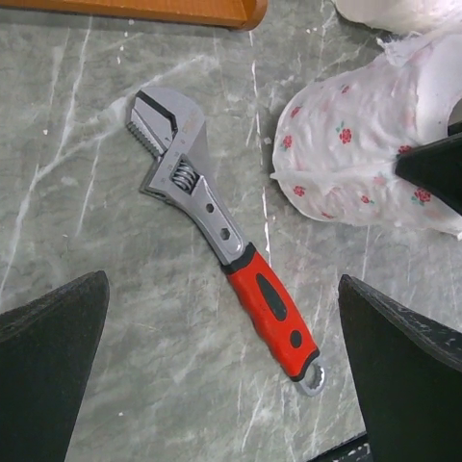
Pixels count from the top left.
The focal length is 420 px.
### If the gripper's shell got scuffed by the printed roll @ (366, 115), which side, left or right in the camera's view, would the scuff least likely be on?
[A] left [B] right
[A]

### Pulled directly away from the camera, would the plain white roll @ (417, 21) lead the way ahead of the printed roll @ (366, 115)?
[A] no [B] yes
[B]

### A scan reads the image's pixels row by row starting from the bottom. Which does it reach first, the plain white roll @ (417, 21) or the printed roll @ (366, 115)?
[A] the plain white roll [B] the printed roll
[B]

